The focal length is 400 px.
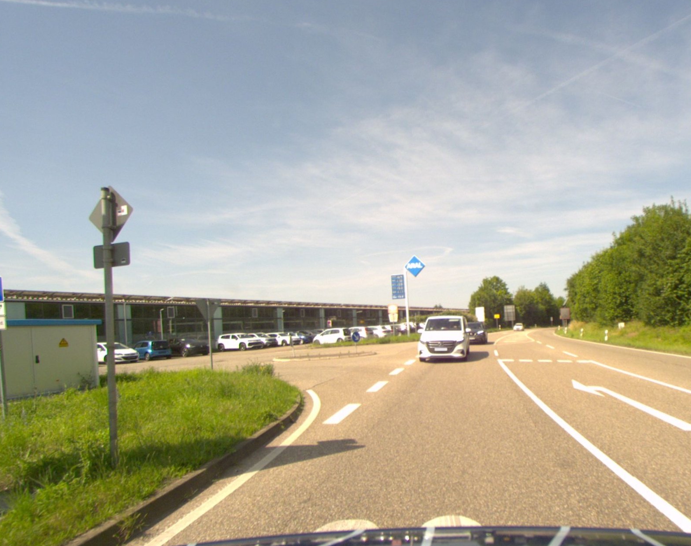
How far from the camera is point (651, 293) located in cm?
2569

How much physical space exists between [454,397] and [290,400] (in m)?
3.50

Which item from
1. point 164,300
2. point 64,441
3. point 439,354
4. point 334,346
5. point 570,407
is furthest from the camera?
point 164,300

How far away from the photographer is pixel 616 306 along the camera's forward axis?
33.1 metres

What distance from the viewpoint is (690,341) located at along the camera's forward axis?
1974 cm

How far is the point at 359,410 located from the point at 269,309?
4365 centimetres

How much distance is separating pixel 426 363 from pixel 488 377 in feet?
15.9

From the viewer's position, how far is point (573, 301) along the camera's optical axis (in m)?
61.0

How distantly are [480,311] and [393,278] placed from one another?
3210 cm

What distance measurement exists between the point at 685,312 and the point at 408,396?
998 inches

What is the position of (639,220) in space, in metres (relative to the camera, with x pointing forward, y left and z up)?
(28.71, -23.66, 4.47)

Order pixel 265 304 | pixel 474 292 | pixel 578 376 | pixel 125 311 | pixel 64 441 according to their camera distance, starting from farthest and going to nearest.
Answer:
pixel 474 292
pixel 265 304
pixel 125 311
pixel 578 376
pixel 64 441

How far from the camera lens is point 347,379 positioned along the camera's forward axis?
1243 centimetres

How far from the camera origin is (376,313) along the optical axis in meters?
67.9

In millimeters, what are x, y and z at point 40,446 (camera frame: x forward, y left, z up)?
(5854, 3816, -2293)

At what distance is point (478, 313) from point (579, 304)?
57.9 feet

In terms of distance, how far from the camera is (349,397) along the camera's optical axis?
361 inches

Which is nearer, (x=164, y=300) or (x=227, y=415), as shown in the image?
(x=227, y=415)

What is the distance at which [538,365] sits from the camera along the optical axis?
511 inches

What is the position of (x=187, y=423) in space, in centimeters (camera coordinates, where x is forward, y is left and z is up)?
(587, 209, -211)

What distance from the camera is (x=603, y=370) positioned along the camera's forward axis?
1130 cm

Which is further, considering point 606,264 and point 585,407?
point 606,264
